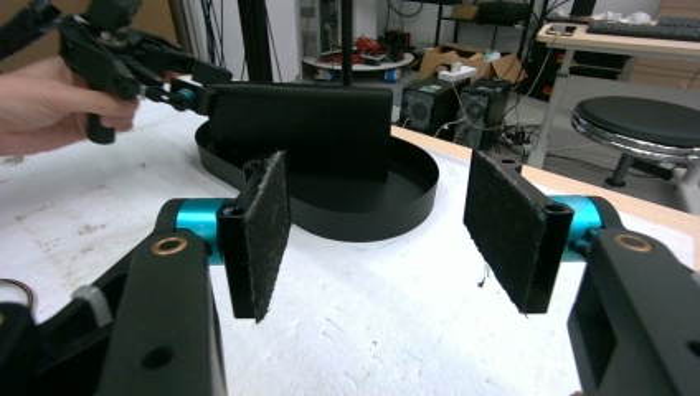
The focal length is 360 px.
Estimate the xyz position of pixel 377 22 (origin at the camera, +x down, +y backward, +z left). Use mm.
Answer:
(-1723, -3514, -270)

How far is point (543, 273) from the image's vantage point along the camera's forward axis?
8.0 centimetres

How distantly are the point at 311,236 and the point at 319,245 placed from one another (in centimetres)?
1.3

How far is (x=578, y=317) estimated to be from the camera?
76mm

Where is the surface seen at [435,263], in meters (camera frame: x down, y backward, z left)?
(0.051, -0.277, -0.066)

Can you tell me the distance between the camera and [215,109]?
0.356 meters

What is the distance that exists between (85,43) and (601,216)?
36.1cm

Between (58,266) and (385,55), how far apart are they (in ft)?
10.851

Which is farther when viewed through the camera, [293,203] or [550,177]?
[550,177]

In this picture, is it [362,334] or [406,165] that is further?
[406,165]

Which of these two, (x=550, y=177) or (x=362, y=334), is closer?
(x=362, y=334)

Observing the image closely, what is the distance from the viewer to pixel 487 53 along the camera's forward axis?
243.3 cm

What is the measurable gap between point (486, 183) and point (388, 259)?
185 millimetres

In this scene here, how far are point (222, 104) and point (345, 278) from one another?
0.708ft

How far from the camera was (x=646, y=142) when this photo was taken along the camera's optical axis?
788 mm

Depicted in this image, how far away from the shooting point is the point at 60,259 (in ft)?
0.911

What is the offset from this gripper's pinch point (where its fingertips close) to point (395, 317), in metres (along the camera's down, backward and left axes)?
(0.072, -0.123, -0.021)

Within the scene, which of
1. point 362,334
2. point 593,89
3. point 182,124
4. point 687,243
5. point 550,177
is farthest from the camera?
point 593,89

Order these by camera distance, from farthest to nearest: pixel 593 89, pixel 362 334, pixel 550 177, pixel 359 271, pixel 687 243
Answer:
pixel 593 89, pixel 550 177, pixel 687 243, pixel 359 271, pixel 362 334

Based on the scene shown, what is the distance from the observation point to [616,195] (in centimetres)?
38.5

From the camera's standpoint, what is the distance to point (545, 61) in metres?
2.366

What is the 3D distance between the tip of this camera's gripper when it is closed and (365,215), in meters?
0.169

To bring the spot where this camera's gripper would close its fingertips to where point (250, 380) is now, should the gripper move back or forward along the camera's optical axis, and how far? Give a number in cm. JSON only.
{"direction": "forward", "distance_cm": 8.7}

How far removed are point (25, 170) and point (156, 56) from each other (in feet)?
0.698

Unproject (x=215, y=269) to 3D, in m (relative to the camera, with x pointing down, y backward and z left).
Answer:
(0.054, -0.269, 0.101)

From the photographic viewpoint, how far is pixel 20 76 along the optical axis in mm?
285

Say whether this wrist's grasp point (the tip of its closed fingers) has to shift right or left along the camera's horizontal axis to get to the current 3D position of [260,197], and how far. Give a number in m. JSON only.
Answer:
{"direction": "left", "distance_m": 0.031}
